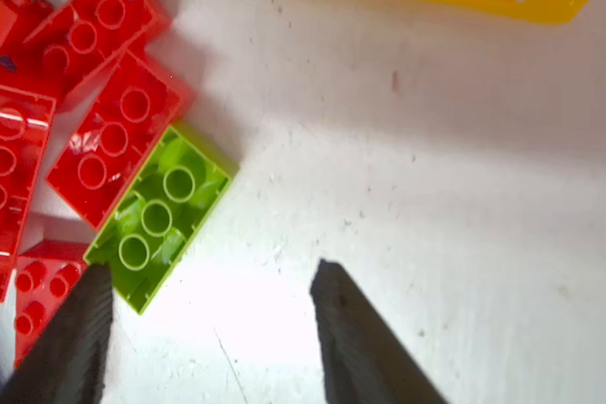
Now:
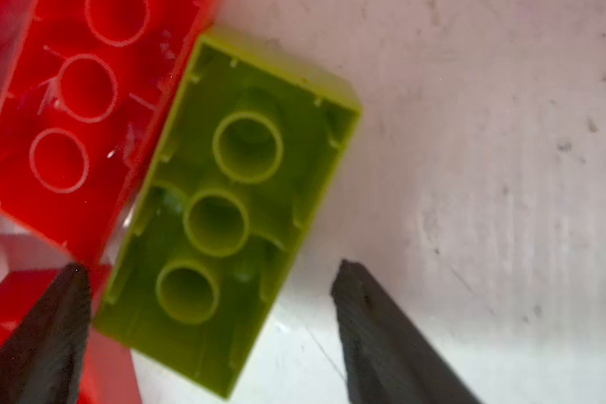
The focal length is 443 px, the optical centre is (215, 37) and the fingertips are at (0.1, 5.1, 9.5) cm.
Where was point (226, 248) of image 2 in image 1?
[158, 233]
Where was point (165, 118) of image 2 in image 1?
[144, 161]
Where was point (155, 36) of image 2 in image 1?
[149, 121]
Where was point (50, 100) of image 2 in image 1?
[95, 141]
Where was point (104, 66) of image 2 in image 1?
[124, 130]
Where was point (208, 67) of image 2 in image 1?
[170, 141]
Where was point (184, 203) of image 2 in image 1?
[143, 205]
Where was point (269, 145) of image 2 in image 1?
[189, 185]
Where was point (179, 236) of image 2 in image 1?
[137, 221]
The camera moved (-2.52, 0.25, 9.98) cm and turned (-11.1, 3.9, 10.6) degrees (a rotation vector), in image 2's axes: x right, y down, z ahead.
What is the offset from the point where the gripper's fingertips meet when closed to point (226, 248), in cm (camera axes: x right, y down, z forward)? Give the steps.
Match in image 1: (158, 233)
Lens distortion: small, but non-square pixels can throw off triangulation
Estimated depth ≈ 9.1 cm
Right of the camera ≈ 0.2 cm
Down from the camera ≈ 4.0 cm
From the fingertips = (right, down, depth) - fingertips = (0.2, 4.0, 9.1) - (0.1, 5.1, 9.5) = (0.1, -1.1, -0.4) cm
Between the fingers? maybe
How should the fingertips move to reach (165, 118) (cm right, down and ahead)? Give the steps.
Match in image 1: (144, 161)
Lens distortion: small, but non-square pixels can throw off triangulation
Estimated depth ≈ 9.3 cm
Right of the camera = (x - centre x) · depth / focal length = (165 - 215) · 9.3 / 443 = -1.0 cm
Down from the camera = (y - centre y) · depth / focal length = (118 - 37) · 9.3 / 443 = 1.7 cm
From the fingertips = (right, down, depth) - fingertips = (-1.0, 1.7, 9.3) - (0.1, 5.1, 9.5) = (-1.1, -3.4, -0.2) cm
Between the fingers? no
